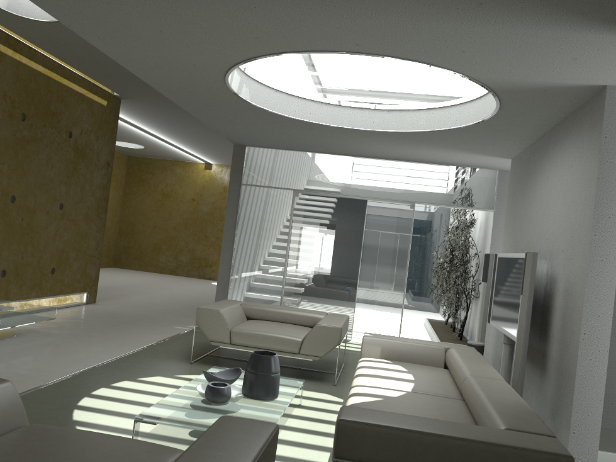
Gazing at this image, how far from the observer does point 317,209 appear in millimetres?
8212

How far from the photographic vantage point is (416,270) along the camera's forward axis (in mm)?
14005

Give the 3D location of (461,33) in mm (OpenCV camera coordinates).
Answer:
(930, -1195, 3381)

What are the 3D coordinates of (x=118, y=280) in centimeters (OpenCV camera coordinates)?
(-436, 114, 1286)

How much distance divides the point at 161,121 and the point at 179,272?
644cm

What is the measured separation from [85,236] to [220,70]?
15.6ft

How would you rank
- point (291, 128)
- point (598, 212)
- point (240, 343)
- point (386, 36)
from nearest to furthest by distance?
1. point (386, 36)
2. point (598, 212)
3. point (240, 343)
4. point (291, 128)

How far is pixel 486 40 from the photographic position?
3.44 m

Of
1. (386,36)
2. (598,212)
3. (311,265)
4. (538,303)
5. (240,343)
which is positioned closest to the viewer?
(386,36)

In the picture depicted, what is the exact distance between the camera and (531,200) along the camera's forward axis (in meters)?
5.79

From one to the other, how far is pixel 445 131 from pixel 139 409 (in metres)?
4.07

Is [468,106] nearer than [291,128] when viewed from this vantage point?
Yes

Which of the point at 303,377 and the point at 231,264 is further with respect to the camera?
the point at 231,264

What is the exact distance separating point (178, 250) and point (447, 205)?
391 inches

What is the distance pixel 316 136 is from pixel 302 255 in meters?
1.91

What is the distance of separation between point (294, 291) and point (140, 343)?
259 cm

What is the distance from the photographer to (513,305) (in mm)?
5080

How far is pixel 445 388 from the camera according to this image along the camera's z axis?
13.0 feet

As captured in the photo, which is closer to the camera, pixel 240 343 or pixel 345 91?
pixel 240 343

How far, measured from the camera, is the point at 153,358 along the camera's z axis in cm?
564

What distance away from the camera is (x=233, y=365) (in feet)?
18.8

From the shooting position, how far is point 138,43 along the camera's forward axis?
429cm

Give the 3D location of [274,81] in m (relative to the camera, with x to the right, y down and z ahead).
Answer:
(-0.35, -1.56, 5.84)
